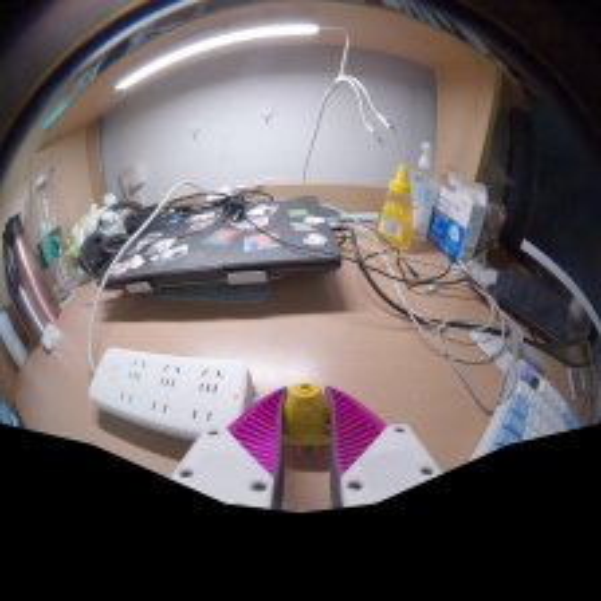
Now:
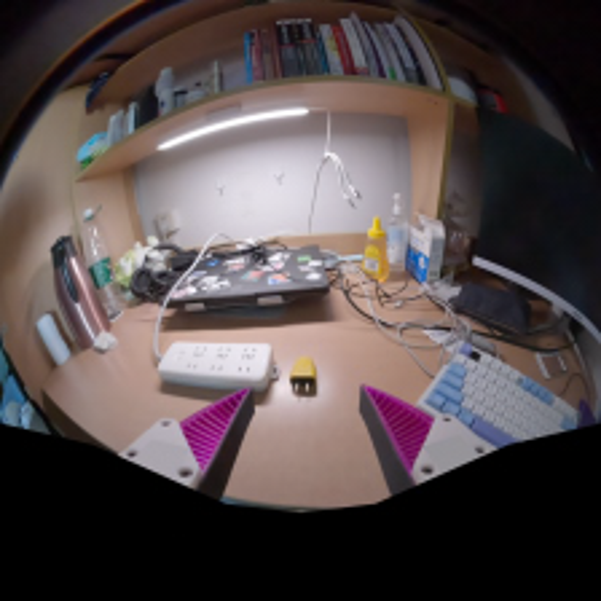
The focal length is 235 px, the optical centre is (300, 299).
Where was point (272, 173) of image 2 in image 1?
[259, 111]
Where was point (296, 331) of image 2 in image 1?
[288, 328]
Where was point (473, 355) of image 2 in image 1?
[533, 382]
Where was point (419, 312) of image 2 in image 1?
[456, 302]
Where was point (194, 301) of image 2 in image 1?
[137, 280]
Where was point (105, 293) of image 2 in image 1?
[55, 272]
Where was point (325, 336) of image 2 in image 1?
[335, 340]
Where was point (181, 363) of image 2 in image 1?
[113, 389]
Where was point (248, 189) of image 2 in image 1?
[228, 130]
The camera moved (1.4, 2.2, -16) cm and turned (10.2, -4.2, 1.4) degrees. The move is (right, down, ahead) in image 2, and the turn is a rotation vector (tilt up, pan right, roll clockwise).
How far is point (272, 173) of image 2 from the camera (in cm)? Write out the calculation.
Match in image 1: (259, 111)
Lens distortion: too large to triangulate
Depth ≈ 71.8 cm
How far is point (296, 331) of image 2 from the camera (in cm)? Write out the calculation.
Match in image 1: (288, 328)
Lens distortion: small
Without the rotation = (288, 328) rotated by (-10.2, 4.2, -1.4) degrees = (306, 372)
Disparity in y = 372 - 331 = 41 px
Pixels from centre = 372 - 299 = 73 px
Depth = (focal length × move down - pixels from centre × move ahead) / disparity = (235 × 2.2 - 73 × (-16)) / 41 = (517 - (-1168)) / 41 = 1685 / 41 = 41.1 cm
